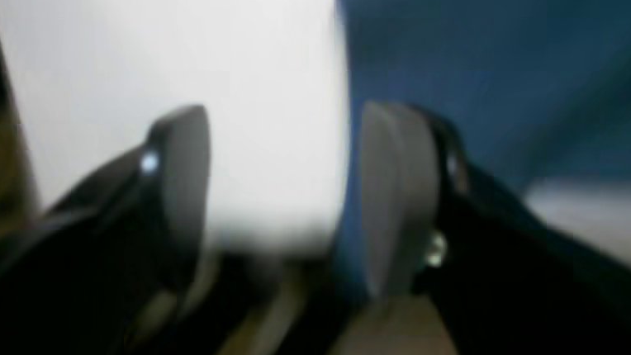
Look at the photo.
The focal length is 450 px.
Is the spot at (288, 133) farther from the camera than the spot at (144, 112), or is it the other way around?
1. the spot at (288, 133) 2. the spot at (144, 112)
-> 2
Which one is closer to the lens, the spot at (609, 71) or the spot at (291, 233), in this image?
1. the spot at (291, 233) 2. the spot at (609, 71)
-> 2
Give me the range from the camera to the spot at (131, 39).
1. 41.0 cm 2. 22.8 cm
-> 2
Of the spot at (315, 214) and the spot at (500, 75), which is a longer way from the camera?
1. the spot at (315, 214) 2. the spot at (500, 75)
-> 1
Quick check: how far is the spot at (500, 75) from the spot at (144, 112)?
1. 50.3 cm 2. 17.6 cm 3. 29.7 cm
-> 2
